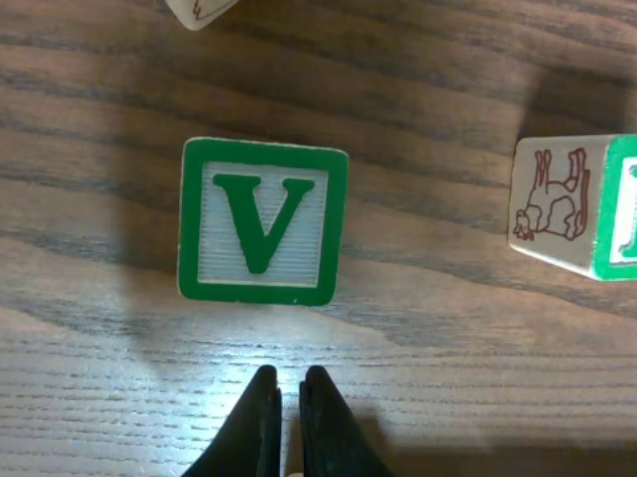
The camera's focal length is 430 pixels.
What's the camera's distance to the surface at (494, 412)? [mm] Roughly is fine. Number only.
134
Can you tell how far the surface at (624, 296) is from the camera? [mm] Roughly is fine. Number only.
134
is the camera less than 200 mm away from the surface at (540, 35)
yes
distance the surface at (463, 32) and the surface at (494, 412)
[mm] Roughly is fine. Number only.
108
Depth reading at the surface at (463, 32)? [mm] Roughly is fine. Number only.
109
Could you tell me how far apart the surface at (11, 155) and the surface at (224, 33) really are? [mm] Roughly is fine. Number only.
57
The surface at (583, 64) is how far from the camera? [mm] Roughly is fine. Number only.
116
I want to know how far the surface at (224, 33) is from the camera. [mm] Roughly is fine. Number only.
98
